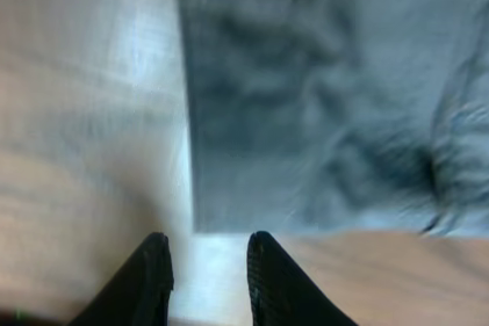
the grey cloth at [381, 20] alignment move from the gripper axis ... 0.06m to the right, 0.04m up
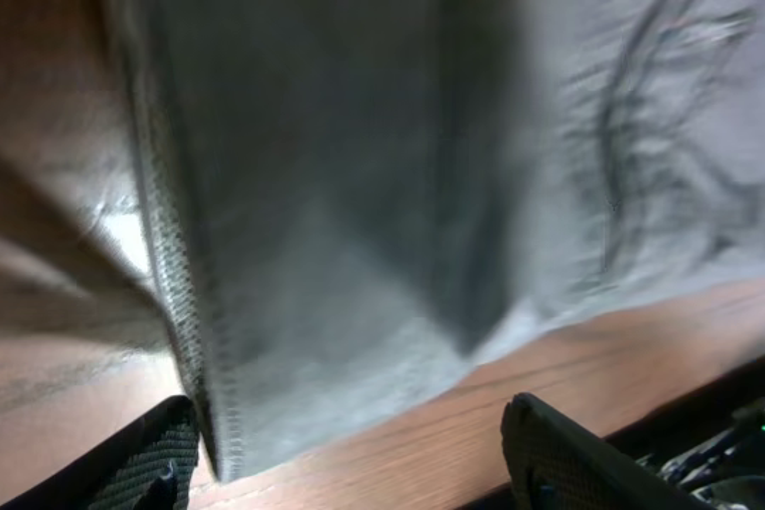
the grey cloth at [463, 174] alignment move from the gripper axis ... 0.03m to the right, 0.04m up
